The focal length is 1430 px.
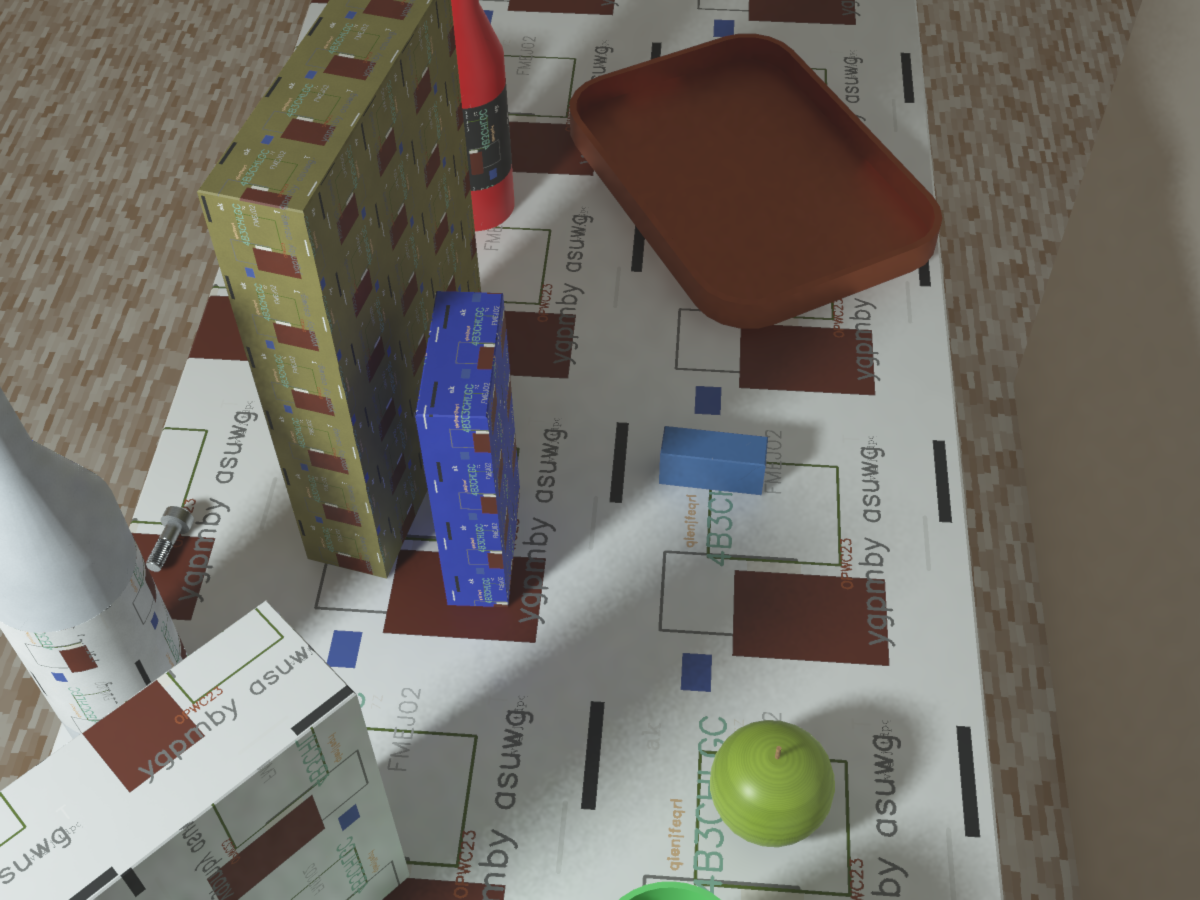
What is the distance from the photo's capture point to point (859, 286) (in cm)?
103.1

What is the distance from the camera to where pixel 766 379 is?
3.233 feet

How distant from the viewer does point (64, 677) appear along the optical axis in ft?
2.378

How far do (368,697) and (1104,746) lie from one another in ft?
3.311

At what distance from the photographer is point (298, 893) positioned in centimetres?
68.3

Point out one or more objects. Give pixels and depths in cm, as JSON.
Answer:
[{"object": "bolt", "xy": [174, 527], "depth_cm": 89.5}]

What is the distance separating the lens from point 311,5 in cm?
125.9

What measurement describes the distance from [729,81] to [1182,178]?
0.522 metres

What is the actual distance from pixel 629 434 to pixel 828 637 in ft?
0.644

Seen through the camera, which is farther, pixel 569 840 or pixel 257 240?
pixel 569 840

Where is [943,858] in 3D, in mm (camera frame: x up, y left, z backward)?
(-221, -186, -772)

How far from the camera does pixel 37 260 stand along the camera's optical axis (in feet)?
7.406

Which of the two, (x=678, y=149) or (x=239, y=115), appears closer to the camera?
(x=678, y=149)

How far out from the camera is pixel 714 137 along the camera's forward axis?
1.140 metres

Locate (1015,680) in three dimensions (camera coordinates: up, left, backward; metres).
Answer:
(-0.288, -0.518, -1.781)

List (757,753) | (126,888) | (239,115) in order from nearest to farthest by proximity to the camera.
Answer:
(126,888) < (757,753) < (239,115)

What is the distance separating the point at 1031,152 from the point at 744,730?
1.876 metres

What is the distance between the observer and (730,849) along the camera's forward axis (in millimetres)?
776
